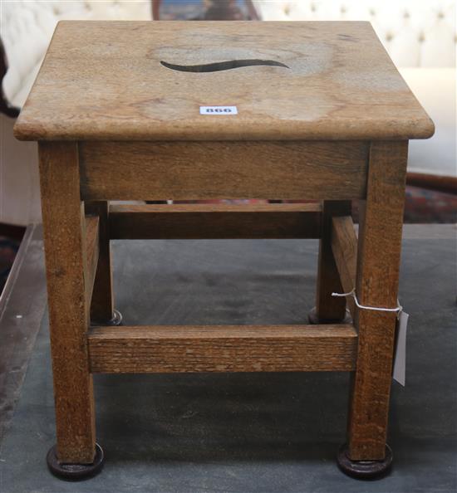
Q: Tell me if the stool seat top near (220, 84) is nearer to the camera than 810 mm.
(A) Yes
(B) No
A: B
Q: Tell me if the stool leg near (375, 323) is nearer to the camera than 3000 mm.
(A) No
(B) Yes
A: B
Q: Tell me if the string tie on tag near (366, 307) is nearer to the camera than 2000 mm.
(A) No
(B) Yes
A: B
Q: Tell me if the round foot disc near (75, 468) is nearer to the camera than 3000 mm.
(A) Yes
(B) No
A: A
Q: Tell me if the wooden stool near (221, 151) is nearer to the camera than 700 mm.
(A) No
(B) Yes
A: A
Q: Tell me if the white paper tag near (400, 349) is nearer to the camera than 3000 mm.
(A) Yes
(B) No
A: A
